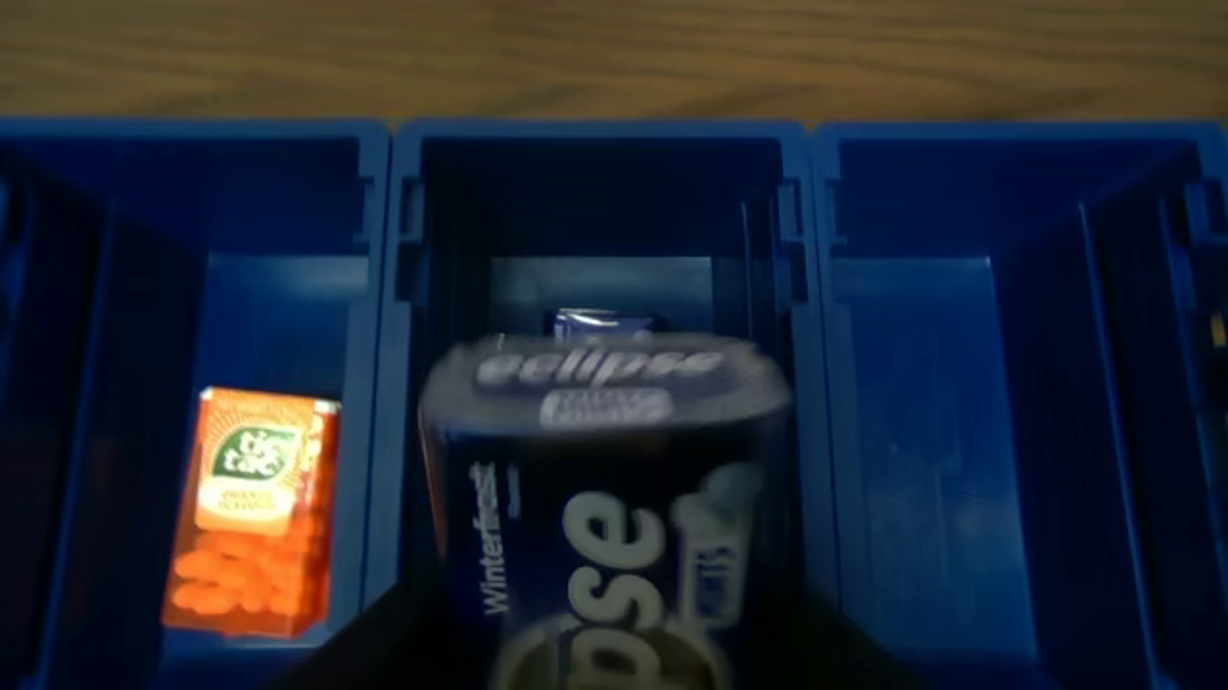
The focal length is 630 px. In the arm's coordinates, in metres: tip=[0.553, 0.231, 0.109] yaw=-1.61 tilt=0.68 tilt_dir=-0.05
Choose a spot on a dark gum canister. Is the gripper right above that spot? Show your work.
Dark gum canister: pixel (605, 501)
Going straight down, the gripper lands at: (612, 543)
Error right in the image ~ -0.001 m
Error up in the image ~ 0.008 m
Image right, in the arm's axes = (cos(yaw), sin(yaw)) = (cos(-1.61), sin(-1.61)) = (-0.039, -0.999)
Image up, in the arm's axes = (-sin(yaw), cos(yaw)) = (0.999, -0.039)
Move = error right * image right + error up * image up = -0.001 * (-0.039, -0.999) + 0.008 * (0.999, -0.039) = (0.008, 0.001) m
Goal = tip + move = (0.553, 0.231) + (0.008, 0.001) = (0.561, 0.232) m
Length of the move = sqrt(0.008**2 + 0.001**2) = 0.008 m
Lined up (within 0.02 m)? 0.008 < 0.02, so yes
